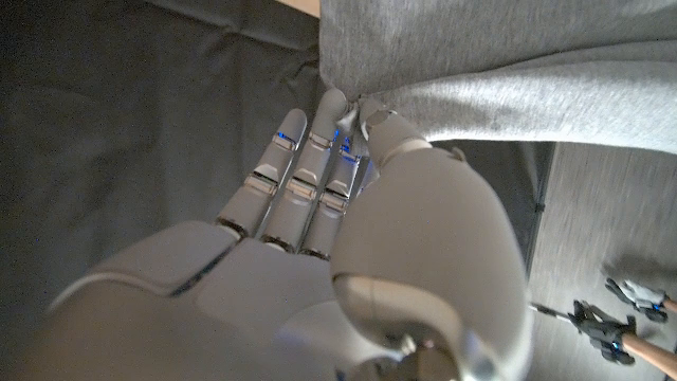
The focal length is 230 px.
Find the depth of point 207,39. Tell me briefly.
Relative to the camera, point 207,39 sits at a depth of 10.6 inches.

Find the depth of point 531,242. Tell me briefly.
Relative to the camera, point 531,242 sits at a depth of 29.7 inches.

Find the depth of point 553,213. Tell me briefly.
Relative to the camera, point 553,213 sits at a depth of 53.9 inches.

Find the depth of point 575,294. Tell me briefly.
Relative to the camera, point 575,294 sits at a depth of 52.5 inches.

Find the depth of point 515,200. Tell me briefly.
Relative to the camera, point 515,200 sits at a depth of 26.8 inches.

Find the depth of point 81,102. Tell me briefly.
Relative to the camera, point 81,102 sits at a depth of 9.1 inches.

